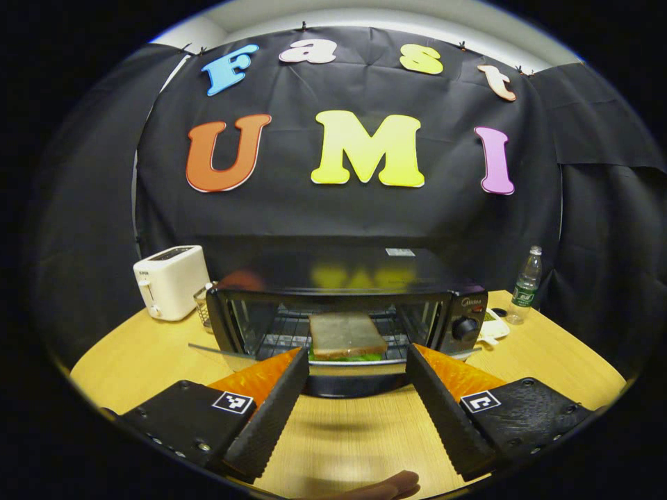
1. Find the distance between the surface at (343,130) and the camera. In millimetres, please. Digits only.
558
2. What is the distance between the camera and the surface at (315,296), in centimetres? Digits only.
21.1
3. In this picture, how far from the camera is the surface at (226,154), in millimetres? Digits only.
578
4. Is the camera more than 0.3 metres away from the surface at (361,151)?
Yep.
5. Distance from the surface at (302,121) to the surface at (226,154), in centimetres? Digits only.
26.1
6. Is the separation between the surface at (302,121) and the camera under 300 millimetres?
Nope.
